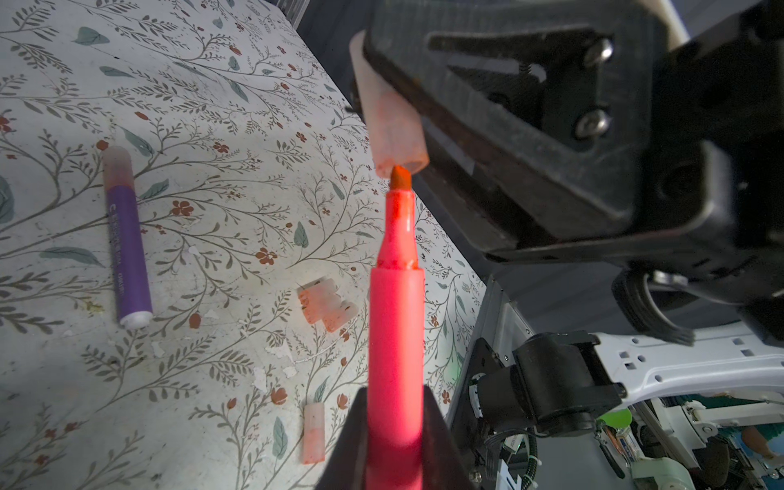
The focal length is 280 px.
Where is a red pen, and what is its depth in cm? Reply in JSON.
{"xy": [396, 376], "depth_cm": 6.8}
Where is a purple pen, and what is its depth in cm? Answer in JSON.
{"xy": [134, 303], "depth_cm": 16.9}
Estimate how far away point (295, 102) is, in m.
0.435
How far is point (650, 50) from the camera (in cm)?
8.1
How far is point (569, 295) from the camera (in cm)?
56.8
